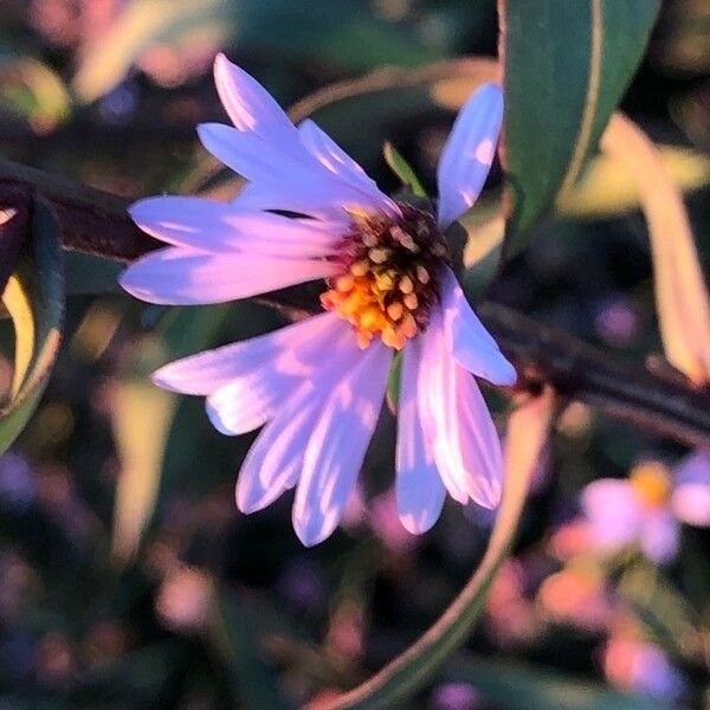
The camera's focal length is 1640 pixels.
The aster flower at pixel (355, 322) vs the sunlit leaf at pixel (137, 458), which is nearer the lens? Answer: the aster flower
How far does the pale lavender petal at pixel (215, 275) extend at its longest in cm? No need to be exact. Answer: around 1 cm
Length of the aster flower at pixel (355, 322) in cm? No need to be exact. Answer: around 3 cm
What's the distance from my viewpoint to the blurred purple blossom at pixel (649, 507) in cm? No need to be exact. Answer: around 16 cm
